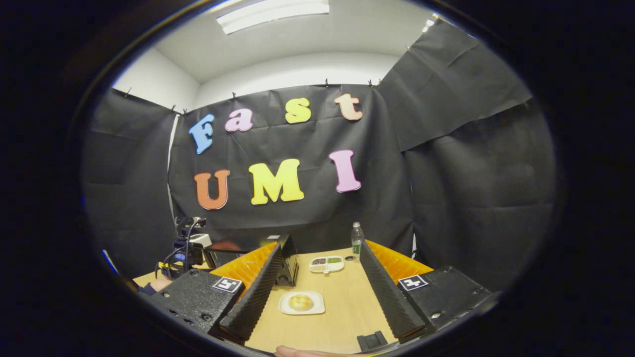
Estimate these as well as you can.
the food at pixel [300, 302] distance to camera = 15.0 in
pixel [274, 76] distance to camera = 52.5 in
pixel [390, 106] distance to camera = 41.1 in
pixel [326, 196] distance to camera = 39.2 in
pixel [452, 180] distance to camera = 22.7 in
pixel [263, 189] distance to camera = 39.7 in
